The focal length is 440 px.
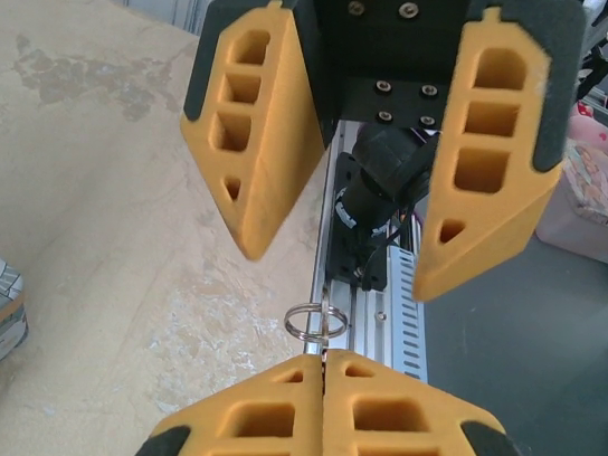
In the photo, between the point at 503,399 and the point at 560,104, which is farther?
the point at 503,399

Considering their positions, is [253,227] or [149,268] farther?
[149,268]

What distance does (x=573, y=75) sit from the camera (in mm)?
90

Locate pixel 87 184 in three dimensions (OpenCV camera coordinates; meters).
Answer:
(-0.208, -0.042, 0.422)

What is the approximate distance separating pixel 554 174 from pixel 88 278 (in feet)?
1.211

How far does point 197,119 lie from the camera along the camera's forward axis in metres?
0.114

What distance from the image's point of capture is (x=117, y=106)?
1.624 ft

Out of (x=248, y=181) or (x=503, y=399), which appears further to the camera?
(x=503, y=399)

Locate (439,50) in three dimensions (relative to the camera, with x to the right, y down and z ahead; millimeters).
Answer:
(42, -55, 132)

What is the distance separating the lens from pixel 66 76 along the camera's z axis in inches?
19.42

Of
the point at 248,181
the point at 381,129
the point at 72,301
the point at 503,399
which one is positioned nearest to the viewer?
the point at 248,181

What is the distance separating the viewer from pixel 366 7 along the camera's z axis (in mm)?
127

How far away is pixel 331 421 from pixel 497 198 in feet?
0.186

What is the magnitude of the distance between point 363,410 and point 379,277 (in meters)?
0.414

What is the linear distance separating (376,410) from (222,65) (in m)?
0.091

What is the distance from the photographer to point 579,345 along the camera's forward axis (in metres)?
0.547

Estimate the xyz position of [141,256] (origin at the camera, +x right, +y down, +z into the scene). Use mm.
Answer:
(-147, 26, 399)

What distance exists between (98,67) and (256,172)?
0.508m

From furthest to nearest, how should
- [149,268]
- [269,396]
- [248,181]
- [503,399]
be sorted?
1. [503,399]
2. [149,268]
3. [248,181]
4. [269,396]

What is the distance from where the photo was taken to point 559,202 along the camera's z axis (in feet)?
1.989

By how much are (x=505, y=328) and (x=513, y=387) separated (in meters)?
0.073

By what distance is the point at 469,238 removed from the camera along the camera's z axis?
0.091 meters

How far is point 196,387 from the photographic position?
1.153 feet
